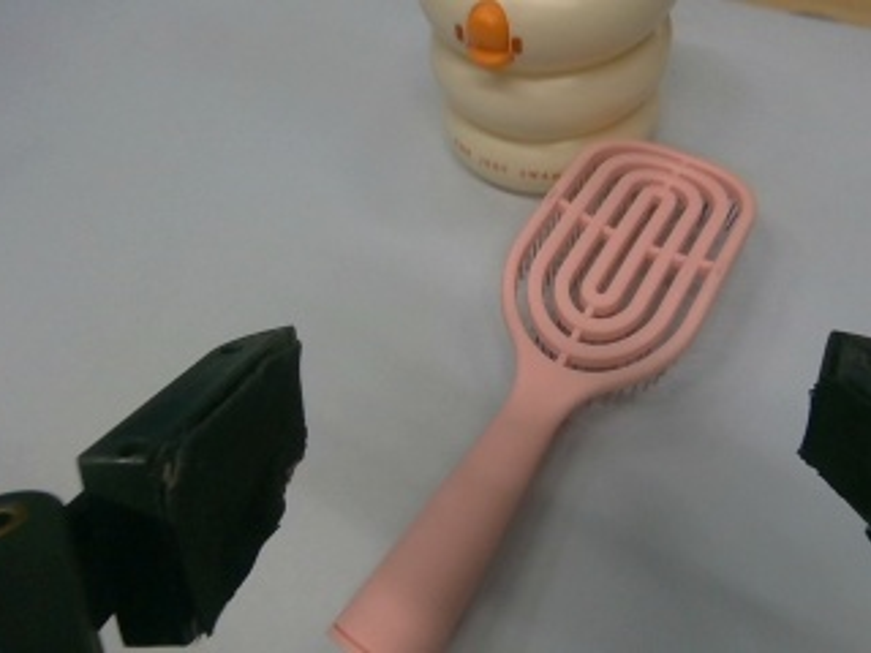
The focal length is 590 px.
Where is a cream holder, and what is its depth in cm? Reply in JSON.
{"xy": [545, 82], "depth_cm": 22.7}
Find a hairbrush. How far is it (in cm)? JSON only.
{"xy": [605, 289], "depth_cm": 21.4}
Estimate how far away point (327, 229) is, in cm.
27.7
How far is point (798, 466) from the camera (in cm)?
20.3
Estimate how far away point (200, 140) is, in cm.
31.8
